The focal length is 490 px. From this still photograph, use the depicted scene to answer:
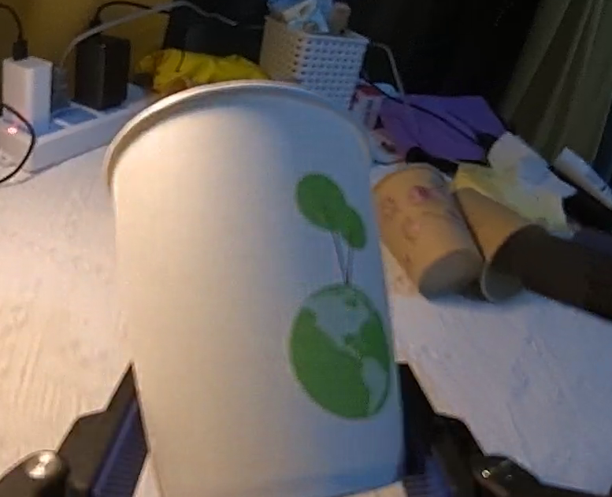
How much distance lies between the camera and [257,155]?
3.89 inches

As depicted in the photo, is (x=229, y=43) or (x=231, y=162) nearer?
(x=231, y=162)

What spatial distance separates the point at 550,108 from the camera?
1.077 metres

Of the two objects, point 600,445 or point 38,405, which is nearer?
point 38,405

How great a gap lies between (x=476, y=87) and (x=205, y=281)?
4.054 feet

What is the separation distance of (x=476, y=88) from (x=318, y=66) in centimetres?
79.0

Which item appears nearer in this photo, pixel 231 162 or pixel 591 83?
pixel 231 162

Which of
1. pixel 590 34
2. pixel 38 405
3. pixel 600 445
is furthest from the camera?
pixel 590 34

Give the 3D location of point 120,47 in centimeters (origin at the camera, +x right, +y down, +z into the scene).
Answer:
(-17.1, -19.0, 40.3)

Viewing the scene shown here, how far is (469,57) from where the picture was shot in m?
1.133

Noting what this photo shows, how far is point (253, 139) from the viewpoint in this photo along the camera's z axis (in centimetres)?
10.0

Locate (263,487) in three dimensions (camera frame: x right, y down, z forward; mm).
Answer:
(-7, 45, 83)

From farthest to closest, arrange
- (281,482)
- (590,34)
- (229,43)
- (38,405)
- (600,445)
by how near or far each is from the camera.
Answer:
(590,34), (229,43), (600,445), (38,405), (281,482)

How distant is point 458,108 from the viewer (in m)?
0.646

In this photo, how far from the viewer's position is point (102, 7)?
0.383m

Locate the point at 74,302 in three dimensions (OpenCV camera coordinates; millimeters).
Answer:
(-136, 31, 261)

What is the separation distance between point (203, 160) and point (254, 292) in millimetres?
30

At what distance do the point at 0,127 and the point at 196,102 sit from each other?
1.155ft

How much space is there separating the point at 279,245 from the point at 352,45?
504 millimetres

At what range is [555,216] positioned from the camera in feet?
1.371

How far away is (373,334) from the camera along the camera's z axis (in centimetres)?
9.9

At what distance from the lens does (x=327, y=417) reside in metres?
0.087

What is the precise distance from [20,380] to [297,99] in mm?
198
